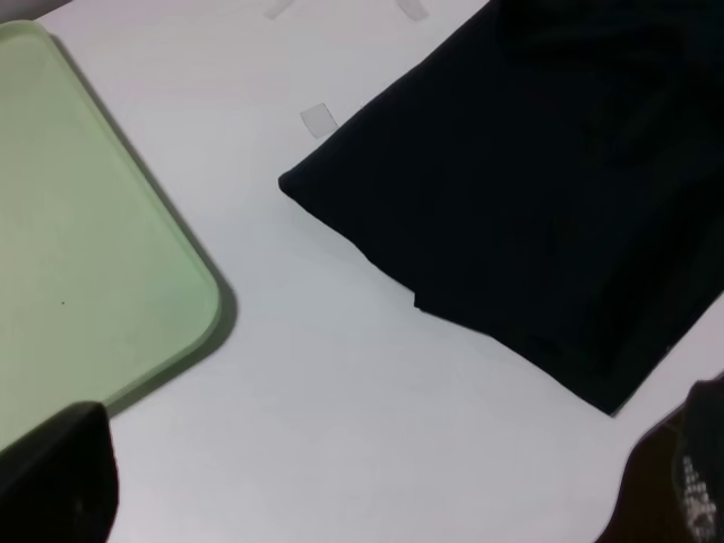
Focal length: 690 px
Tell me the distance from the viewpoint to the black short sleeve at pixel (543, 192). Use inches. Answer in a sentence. From the viewpoint of this photo, the black short sleeve at pixel (543, 192) is 16 inches away.
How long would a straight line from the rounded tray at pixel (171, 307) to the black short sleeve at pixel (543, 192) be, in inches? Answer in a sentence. The black short sleeve at pixel (543, 192) lies at a distance from the rounded tray at pixel (171, 307) of about 9 inches.
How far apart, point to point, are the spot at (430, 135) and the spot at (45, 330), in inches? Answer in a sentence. The distance from the spot at (430, 135) to the spot at (45, 330) is 10 inches.
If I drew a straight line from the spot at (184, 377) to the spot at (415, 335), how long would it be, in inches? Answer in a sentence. Going straight from the spot at (184, 377) to the spot at (415, 335) covers 5 inches.
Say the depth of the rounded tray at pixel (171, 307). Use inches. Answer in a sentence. The rounded tray at pixel (171, 307) lies at roughly 16 inches from the camera.
